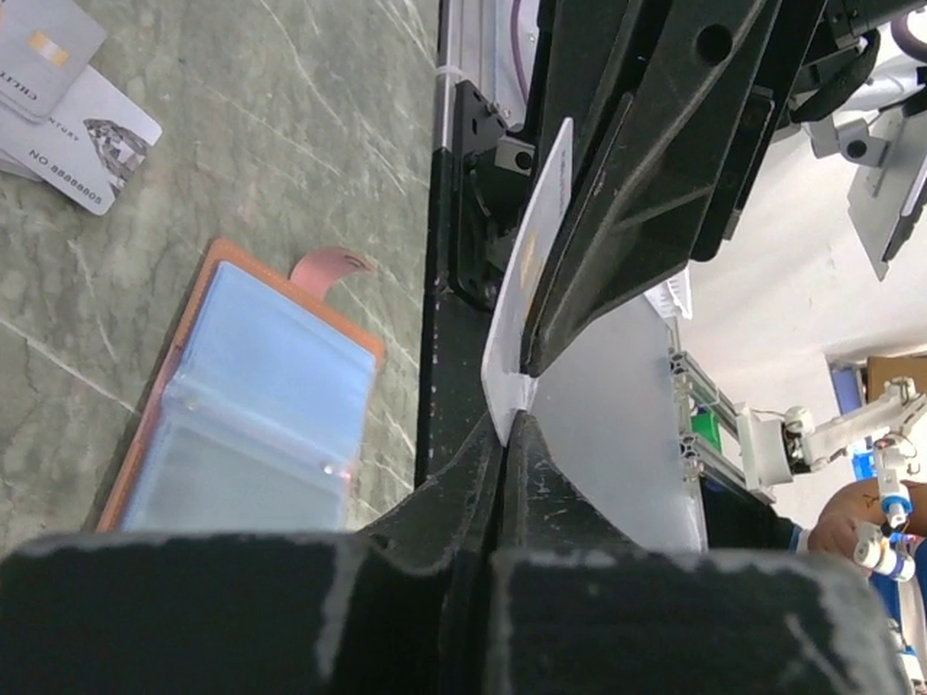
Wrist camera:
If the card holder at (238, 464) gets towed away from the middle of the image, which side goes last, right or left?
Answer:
Right
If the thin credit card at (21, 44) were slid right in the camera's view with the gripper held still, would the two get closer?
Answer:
Yes
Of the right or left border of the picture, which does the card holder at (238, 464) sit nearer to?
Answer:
Left
